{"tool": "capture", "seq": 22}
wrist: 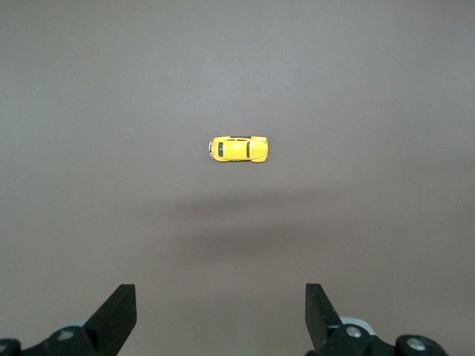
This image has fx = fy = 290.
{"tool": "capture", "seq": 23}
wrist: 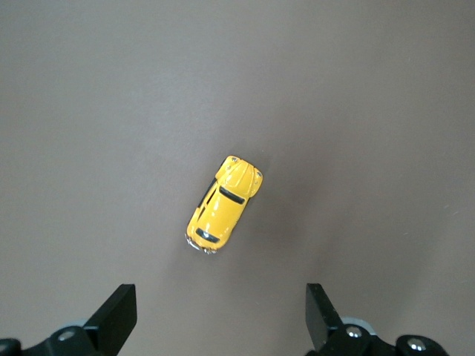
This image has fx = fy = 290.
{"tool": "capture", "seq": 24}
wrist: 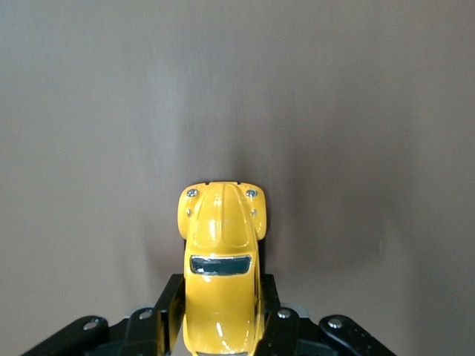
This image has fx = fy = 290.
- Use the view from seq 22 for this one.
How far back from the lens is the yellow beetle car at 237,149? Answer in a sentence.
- The yellow beetle car at 237,149 sits about 51.5 cm away.
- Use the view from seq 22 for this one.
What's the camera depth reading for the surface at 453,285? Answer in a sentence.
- The depth is 59.4 cm.
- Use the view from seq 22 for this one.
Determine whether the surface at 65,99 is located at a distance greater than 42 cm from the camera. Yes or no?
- yes
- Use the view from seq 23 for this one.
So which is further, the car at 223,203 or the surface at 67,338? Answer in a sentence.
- The farther one is the car at 223,203.
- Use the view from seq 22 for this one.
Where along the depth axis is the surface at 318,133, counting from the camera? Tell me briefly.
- About 53.9 cm from the camera.
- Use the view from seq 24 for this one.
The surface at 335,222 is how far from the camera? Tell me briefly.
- 15.8 cm from the camera.
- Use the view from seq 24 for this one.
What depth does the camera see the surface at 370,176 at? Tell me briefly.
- 15.6 cm or so.
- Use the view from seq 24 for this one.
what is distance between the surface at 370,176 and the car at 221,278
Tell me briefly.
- Roughly 9.5 cm.
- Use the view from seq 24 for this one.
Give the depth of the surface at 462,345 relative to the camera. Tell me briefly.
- 16.4 cm or so.
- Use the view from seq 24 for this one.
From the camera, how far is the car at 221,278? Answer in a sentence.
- Its depth is about 13.3 cm.
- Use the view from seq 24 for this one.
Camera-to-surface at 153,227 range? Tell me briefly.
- Maybe 16.0 cm.
